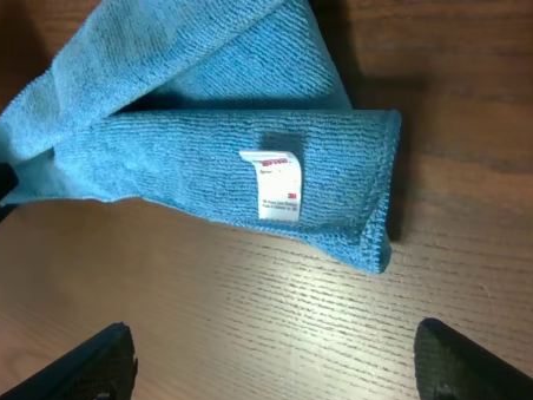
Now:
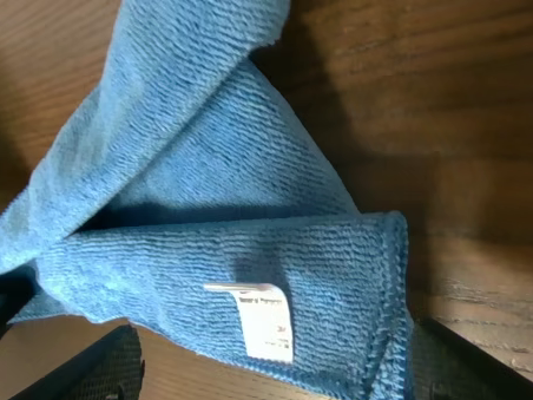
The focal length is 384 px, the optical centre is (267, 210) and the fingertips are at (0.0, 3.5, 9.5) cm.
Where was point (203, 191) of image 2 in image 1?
[230, 88]
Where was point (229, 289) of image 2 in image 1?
[254, 160]
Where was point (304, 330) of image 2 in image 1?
[311, 197]
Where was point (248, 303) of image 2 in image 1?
[267, 174]
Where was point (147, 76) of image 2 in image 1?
out of view
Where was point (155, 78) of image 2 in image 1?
out of view
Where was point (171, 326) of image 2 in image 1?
[191, 196]
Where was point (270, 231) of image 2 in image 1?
[295, 117]
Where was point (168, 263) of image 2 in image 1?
[200, 139]
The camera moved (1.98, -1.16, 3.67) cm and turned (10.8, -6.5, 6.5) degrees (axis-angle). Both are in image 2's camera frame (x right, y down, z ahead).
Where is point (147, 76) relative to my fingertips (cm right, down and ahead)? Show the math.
Match in image 1: out of view, so can't triangulate
Estimated depth: about 12.4 cm
Right of the camera = (x - centre x) * depth / focal length = (147 - 267) * 12.4 / 384 = -3.9 cm
Down from the camera = (y - centre y) * depth / focal length = (76 - 210) * 12.4 / 384 = -4.3 cm
Offset = (right, down, depth) - fingertips = (-3.9, -4.3, 12.4) - (0.0, 3.5, 9.5) = (-3.9, -7.8, 2.9) cm
Between the fingers? no
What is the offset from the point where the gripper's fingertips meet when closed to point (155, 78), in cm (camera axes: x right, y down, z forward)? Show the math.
Match in image 1: out of view, so can't triangulate
Estimated depth: about 12.3 cm
Right of the camera = (x - centre x) * depth / focal length = (155 - 267) * 12.3 / 384 = -3.6 cm
Down from the camera = (y - centre y) * depth / focal length = (78 - 210) * 12.3 / 384 = -4.2 cm
Offset = (right, down, depth) - fingertips = (-3.6, -4.2, 12.3) - (0.0, 3.5, 9.5) = (-3.6, -7.7, 2.8) cm
Between the fingers? no
